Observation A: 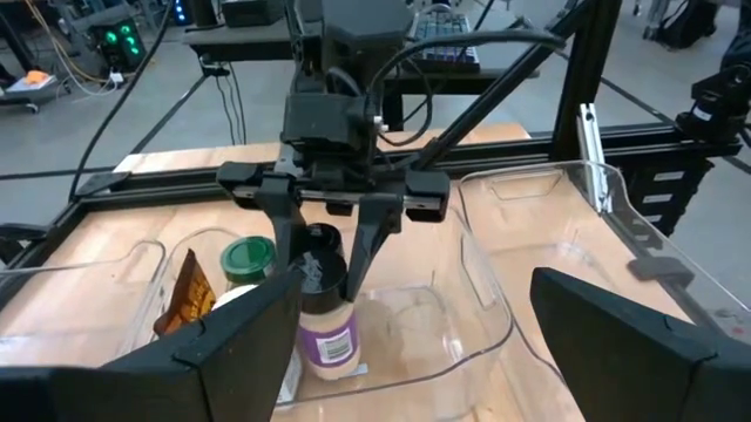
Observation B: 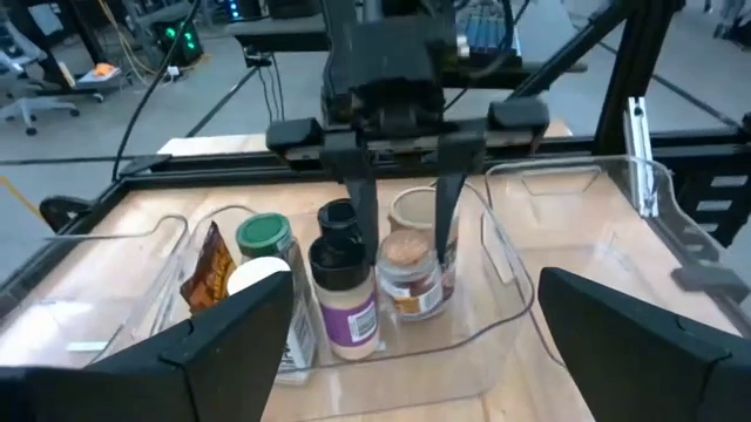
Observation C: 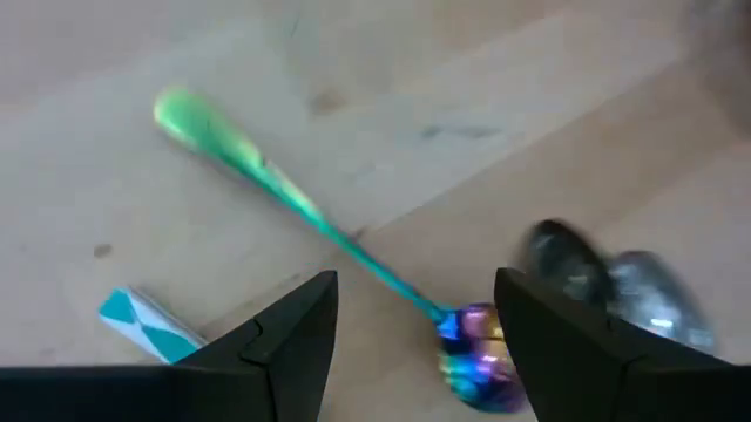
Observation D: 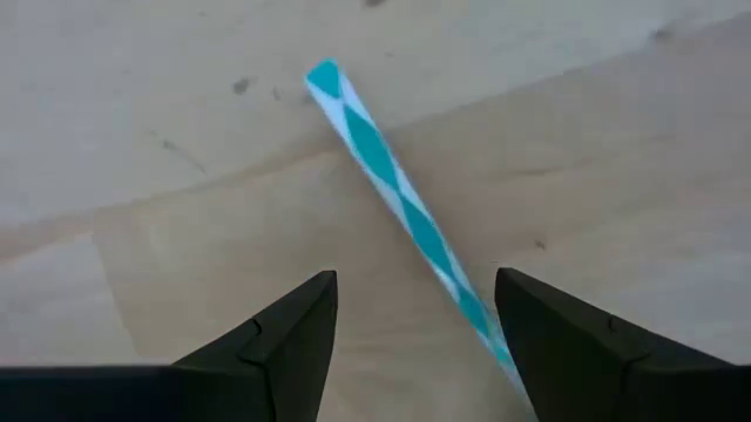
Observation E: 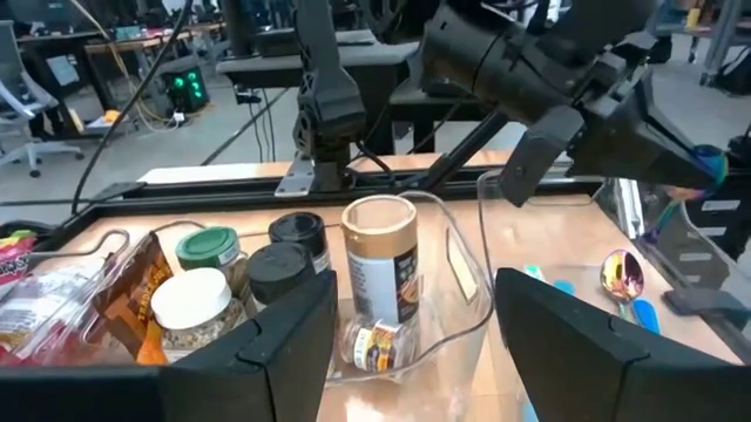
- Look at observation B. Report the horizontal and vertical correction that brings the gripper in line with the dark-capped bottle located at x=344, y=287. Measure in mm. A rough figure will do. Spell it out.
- Left thirty-five millimetres, down eighty-nine millimetres
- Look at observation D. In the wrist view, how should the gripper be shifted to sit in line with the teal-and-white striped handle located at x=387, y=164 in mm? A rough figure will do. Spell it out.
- Left seven millimetres, up thirty millimetres
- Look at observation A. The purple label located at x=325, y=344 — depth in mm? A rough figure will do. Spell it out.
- Two hundred ninety-six millimetres
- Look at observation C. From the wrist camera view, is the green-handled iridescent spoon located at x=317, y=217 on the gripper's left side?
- Yes
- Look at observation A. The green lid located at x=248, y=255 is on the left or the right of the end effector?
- Left
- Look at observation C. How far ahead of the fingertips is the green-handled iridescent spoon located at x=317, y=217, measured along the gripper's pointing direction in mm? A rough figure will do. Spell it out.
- Thirty-two millimetres
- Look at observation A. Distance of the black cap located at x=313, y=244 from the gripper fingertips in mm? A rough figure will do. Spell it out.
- Two hundred one millimetres
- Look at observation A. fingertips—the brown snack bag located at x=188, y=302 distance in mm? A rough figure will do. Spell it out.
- Two hundred twenty-one millimetres
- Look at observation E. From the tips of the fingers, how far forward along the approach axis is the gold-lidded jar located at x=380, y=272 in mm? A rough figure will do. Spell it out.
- One hundred fifty-eight millimetres
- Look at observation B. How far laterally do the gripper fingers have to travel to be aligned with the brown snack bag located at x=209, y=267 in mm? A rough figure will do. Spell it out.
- Left one hundred thirty-three millimetres
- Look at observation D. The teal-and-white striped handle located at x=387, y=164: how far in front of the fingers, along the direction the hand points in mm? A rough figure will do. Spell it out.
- Nineteen millimetres
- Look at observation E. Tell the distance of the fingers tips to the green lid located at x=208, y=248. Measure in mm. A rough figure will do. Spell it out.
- Two hundred fourteen millimetres
